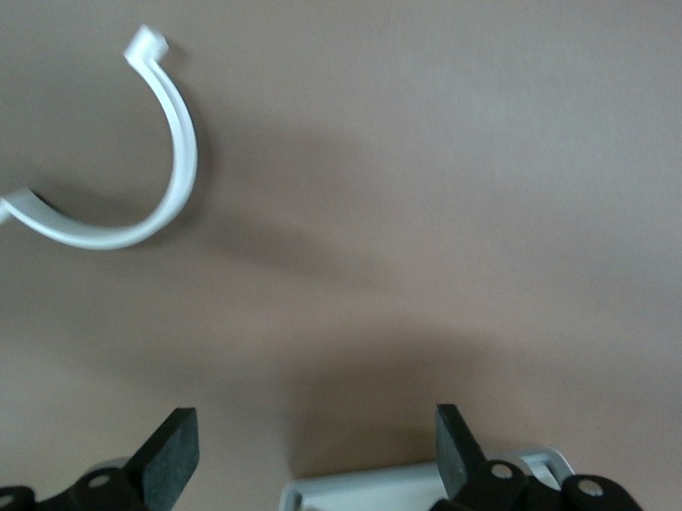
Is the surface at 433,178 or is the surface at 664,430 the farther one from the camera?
surface at 664,430
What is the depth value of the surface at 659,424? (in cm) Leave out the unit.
40.1
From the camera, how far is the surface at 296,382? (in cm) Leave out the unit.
39.2
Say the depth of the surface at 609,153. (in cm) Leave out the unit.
31.3
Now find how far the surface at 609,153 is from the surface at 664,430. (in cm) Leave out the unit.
28.8
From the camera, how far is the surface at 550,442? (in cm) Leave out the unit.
41.2
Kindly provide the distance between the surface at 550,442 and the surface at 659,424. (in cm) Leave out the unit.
10.4
